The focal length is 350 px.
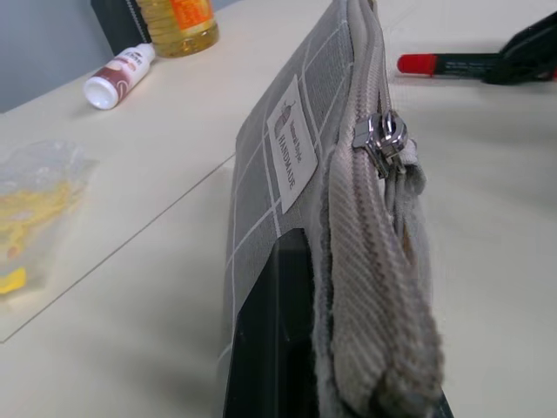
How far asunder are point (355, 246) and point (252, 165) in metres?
0.100

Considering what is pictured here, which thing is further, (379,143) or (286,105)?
(286,105)

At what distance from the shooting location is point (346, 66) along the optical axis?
11.0 cm

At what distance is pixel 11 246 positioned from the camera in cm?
25.6

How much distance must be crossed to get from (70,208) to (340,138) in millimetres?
271

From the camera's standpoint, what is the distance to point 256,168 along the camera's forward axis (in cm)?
15.1

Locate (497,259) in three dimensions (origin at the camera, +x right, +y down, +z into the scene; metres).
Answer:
(0.107, 0.024, 0.166)

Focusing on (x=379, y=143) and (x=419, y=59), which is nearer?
(x=379, y=143)

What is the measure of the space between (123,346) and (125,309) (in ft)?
0.080

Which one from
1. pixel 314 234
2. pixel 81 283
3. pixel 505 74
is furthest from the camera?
pixel 505 74

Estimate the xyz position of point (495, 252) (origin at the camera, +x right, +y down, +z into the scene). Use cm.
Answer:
(10.8, 2.1, 16.9)

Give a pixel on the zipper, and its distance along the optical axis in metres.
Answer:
[383, 140], 0.079 metres

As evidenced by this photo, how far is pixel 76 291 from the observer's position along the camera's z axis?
0.215m

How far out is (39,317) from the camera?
205 millimetres

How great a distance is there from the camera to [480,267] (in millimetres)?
164

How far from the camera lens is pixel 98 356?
176 mm

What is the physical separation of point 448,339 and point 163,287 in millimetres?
152

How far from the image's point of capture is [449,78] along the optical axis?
12.35 inches
